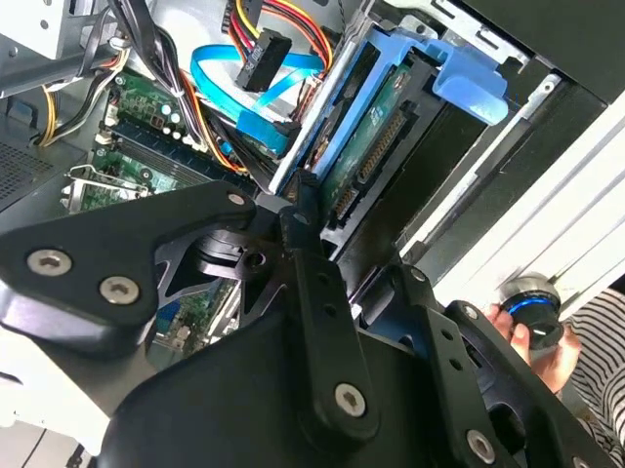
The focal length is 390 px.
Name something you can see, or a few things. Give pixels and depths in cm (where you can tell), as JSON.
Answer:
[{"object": "blue cable", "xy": [254, 128]}, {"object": "round black-and-blue knob", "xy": [526, 305], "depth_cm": 40.5}]

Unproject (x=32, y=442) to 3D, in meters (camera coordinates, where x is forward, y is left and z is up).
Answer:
(1.271, 0.921, -0.698)

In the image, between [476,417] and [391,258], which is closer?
[476,417]

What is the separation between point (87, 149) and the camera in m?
0.363

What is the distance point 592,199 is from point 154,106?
41.3cm

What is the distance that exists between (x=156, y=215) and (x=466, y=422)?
7.6cm

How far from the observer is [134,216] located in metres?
0.084

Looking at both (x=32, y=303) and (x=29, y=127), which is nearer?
(x=32, y=303)

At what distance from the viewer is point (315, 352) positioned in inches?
2.72

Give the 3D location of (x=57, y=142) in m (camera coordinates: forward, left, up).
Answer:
(0.352, 0.233, 0.082)

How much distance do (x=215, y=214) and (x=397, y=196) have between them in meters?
0.059

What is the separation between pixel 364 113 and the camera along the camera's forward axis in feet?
0.458

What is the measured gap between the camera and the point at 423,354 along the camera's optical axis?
3.46 inches

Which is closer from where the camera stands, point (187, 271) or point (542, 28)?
point (187, 271)

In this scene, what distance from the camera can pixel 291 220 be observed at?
120 mm

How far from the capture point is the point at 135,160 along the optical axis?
355 mm

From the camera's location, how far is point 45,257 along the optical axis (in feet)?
0.214

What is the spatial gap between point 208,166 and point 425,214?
0.671 ft
